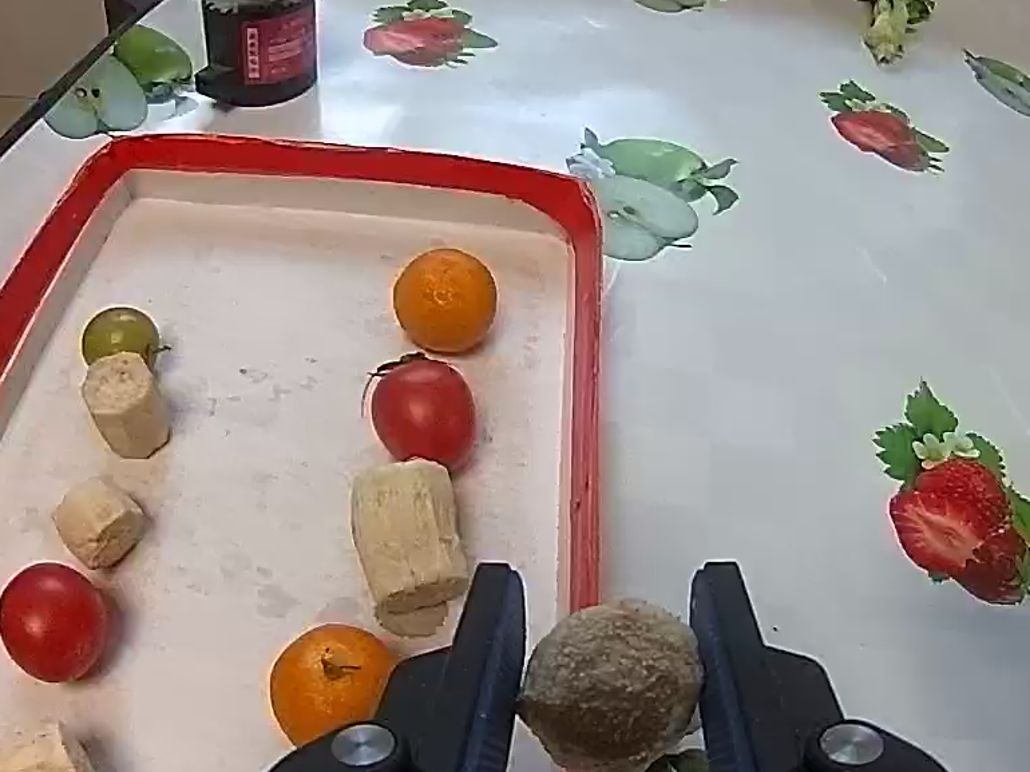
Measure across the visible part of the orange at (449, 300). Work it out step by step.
Actual span ≈ 3.5 cm
Edges: (393, 300), (496, 300)
Span in pixels = 496 − 393 = 103 px
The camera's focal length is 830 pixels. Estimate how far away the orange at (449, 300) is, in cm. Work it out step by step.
Distance = focal length × actual span / span in pixels = 830 × 3.5 / 103 = 28.2 cm
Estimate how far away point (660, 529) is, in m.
0.255
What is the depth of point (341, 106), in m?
0.378
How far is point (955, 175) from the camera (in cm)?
43.4
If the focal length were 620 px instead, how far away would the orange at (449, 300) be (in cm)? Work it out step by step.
Distance = focal length × actual span / span in pixels = 620 × 3.5 / 103 = 21.1 cm
